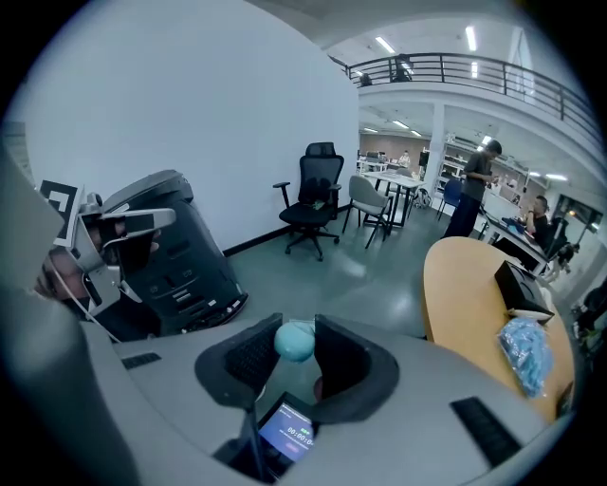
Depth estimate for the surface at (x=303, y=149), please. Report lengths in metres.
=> I'd estimate 1.492 m.
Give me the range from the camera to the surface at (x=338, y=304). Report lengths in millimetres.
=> 1081 mm, roughly.
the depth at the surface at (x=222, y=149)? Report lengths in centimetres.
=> It's about 103.5 cm away.
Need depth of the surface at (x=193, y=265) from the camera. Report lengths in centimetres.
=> The camera is 67.5 cm from the surface at (x=193, y=265).
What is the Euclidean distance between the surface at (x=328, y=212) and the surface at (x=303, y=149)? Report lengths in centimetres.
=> Roughly 81.8 cm in a straight line.
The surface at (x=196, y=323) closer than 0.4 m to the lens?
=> No.
